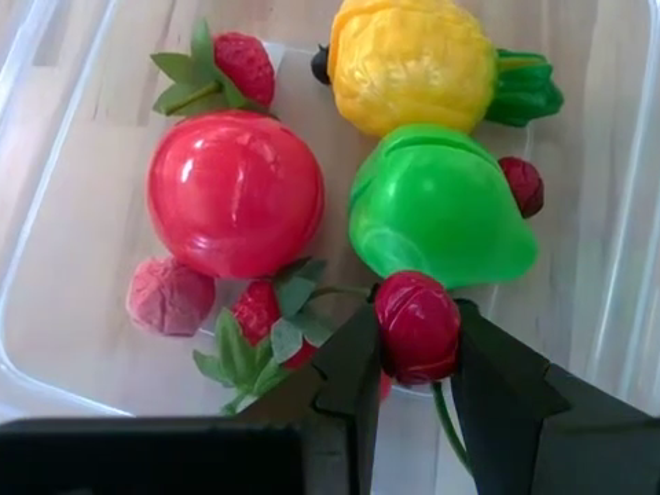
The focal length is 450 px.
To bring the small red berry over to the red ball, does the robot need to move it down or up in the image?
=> up
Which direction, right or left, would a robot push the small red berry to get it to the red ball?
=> left
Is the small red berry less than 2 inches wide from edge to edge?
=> Yep
